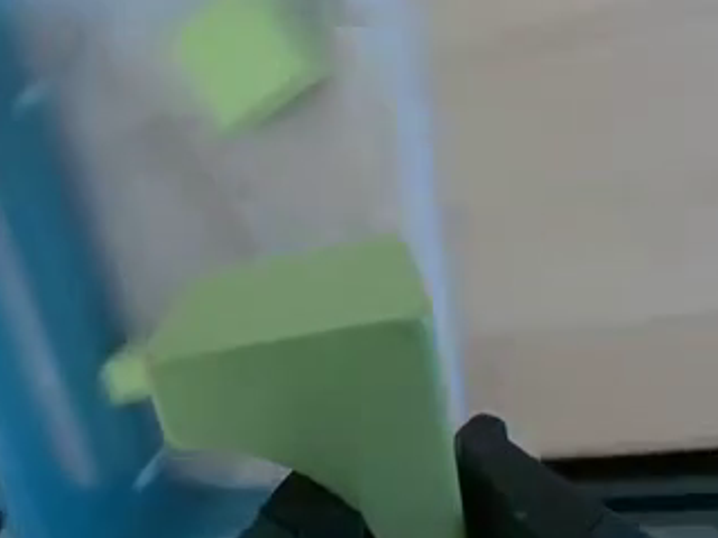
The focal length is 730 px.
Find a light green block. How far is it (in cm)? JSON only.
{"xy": [247, 57], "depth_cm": 23.9}
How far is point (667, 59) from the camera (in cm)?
20.4
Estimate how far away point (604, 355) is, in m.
0.24
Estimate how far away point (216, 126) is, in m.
0.25
